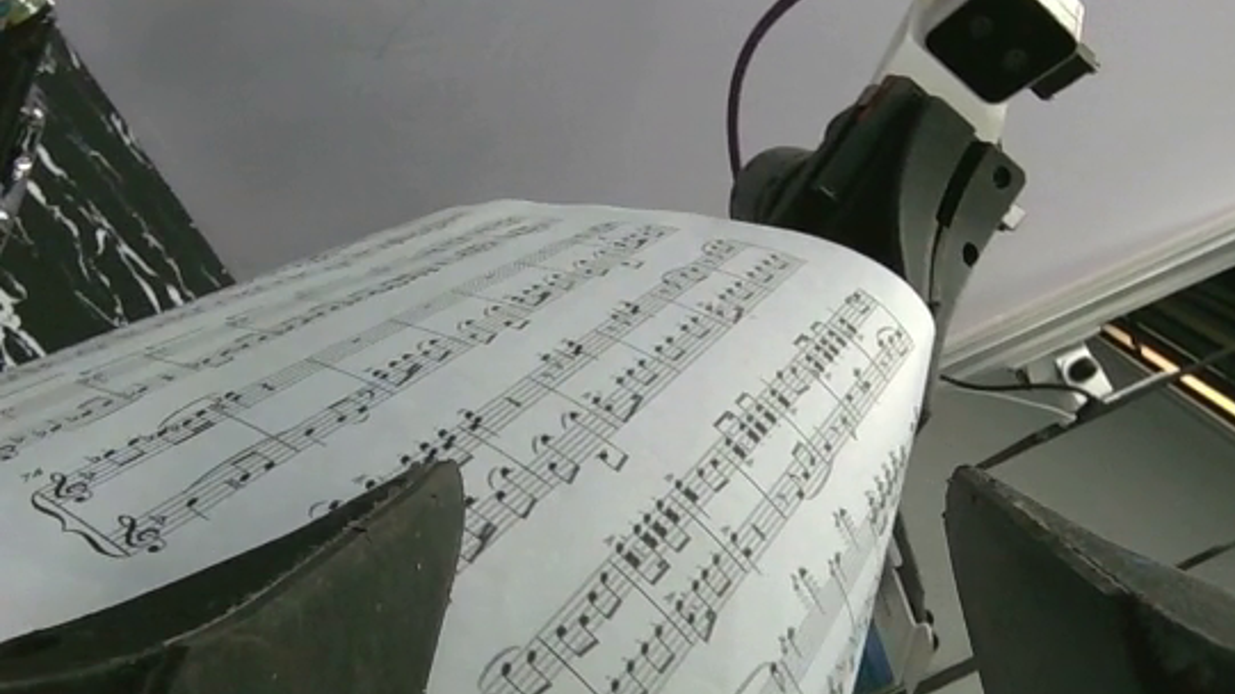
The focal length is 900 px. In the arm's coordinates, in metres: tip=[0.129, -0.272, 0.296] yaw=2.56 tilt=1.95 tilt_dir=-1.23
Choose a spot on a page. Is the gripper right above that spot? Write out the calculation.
Page: pixel (672, 400)
Where the gripper would land: (503, 584)
Error right in the picture ≈ -0.019 m (as if seen from straight overhead; perspective puts the point's pixel right of the landing spot)
Error up in the picture ≈ 0.040 m
Picture right, in the arm's axes = (cos(yaw), sin(yaw)) = (cos(2.56), sin(2.56)) = (-0.836, 0.549)
Picture up, in the arm's axes = (-sin(yaw), cos(yaw)) = (-0.549, -0.836)
Move = error right · picture right + error up · picture up = -0.019 · (-0.836, 0.549) + 0.040 · (-0.549, -0.836) = (-0.006, -0.044) m
Goal = tip + move = (0.129, -0.272) + (-0.006, -0.044) = (0.123, -0.316) m
Length of the move = √((-0.006)² + (-0.044)²) = 0.044 m
Lined up (within 0.02 m)? 0.044 ≥ 0.02, so no
